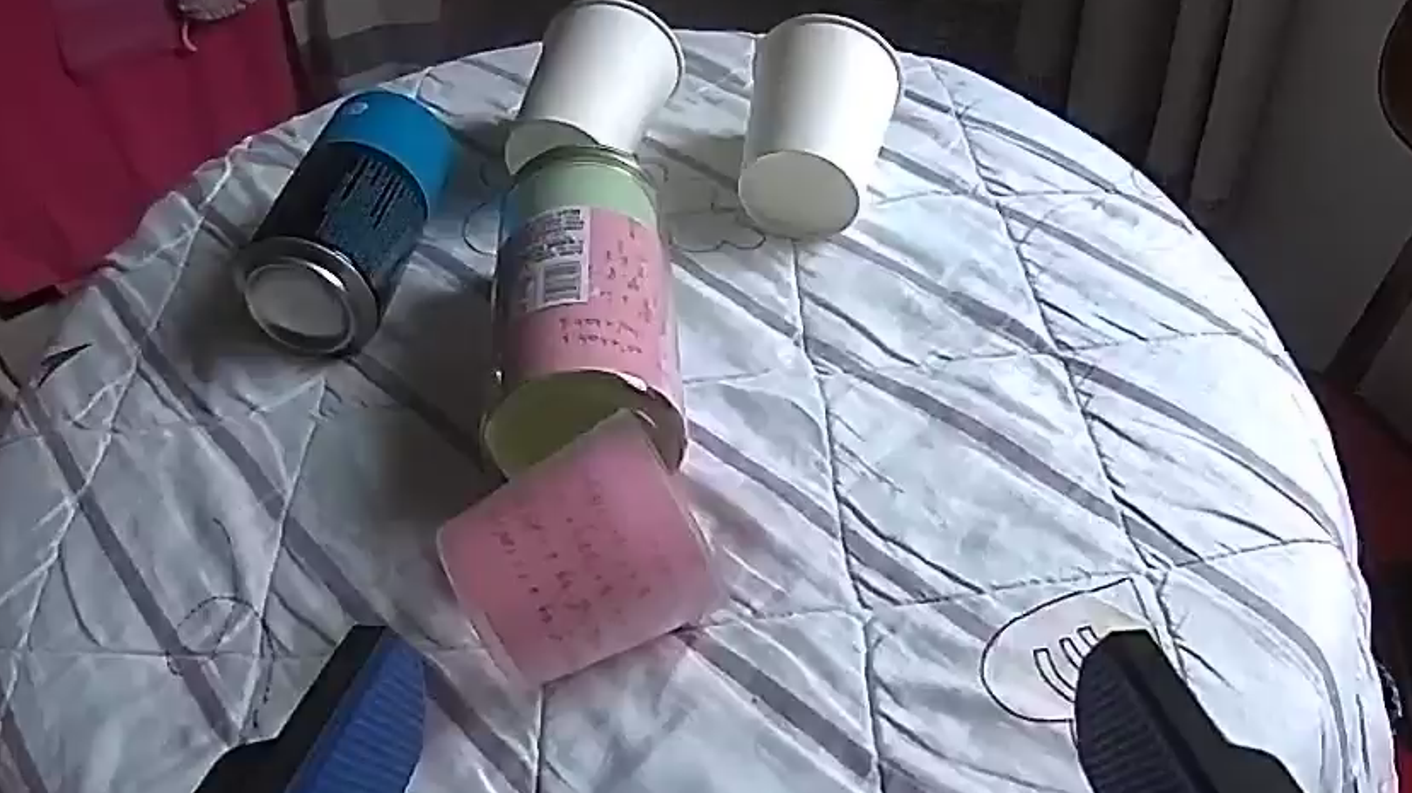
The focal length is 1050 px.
Query: What does the pink cup measure across?
A: 67 millimetres B: 128 millimetres C: 19 millimetres D: 35 millimetres
Result: A
Query: Please report the distance between the lens and the dark metal can at (323, 265).
A: 380 millimetres B: 182 millimetres
Result: A
Query: In the actual world, the dark metal can at (323, 265) is how far from the pink cup at (589, 558)?
A: 181 millimetres B: 93 millimetres
Result: A
Query: Camera distance of the pink cup?
A: 558 millimetres B: 140 millimetres C: 1115 millimetres D: 279 millimetres
Result: D
